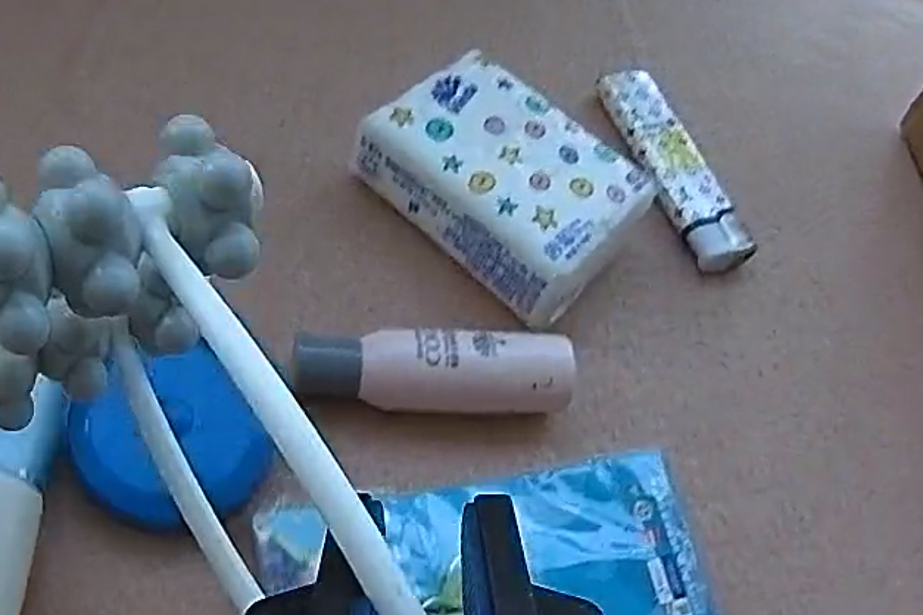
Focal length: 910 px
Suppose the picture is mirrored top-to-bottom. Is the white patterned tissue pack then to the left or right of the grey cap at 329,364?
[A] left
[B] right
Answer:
B
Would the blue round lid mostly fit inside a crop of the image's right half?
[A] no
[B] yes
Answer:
A
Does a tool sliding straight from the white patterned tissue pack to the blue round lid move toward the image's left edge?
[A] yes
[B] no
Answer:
A
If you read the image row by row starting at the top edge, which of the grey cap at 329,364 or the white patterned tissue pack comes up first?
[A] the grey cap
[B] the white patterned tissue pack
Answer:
B
